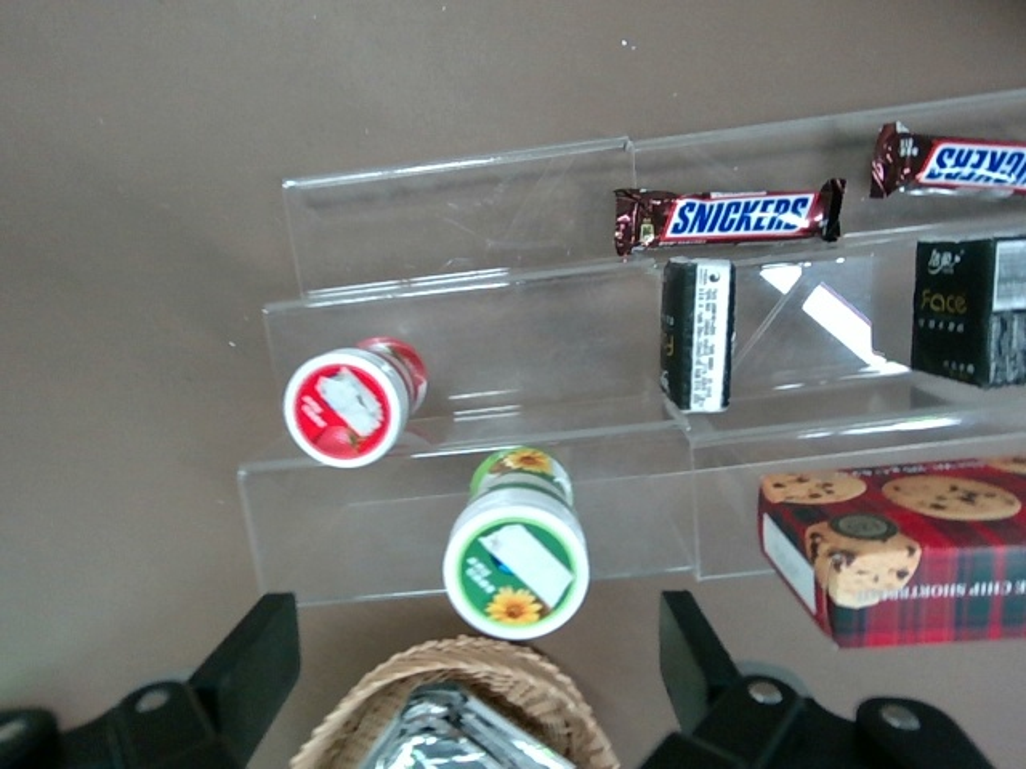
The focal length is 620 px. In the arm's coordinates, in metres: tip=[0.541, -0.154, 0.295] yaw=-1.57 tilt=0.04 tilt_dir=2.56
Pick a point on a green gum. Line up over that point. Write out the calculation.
Green gum: at (517, 561)
Spot straight below the gripper: (501, 490)
Gap right in the image ≈ 0.006 m
Gap up in the image ≈ -0.024 m
Image right, in the arm's axes = (cos(yaw), sin(yaw)) = (cos(-1.57), sin(-1.57)) = (0.001, -1.000)
Image up, in the arm's axes = (-sin(yaw), cos(yaw)) = (1.000, 0.001)
Move = gap right · image right + gap up · image up = 0.006 · (0.001, -1.000) + (-0.024) · (1.000, 0.001) = (-0.024, -0.006) m
New position = tip + move = (0.541, -0.154) + (-0.024, -0.006) = (0.517, -0.160) m
Length of the move = √((-0.024)² + (-0.006)²) = 0.025 m
Lined up to begin with (within 0.02 m)? 0.025 ≥ 0.02, so no
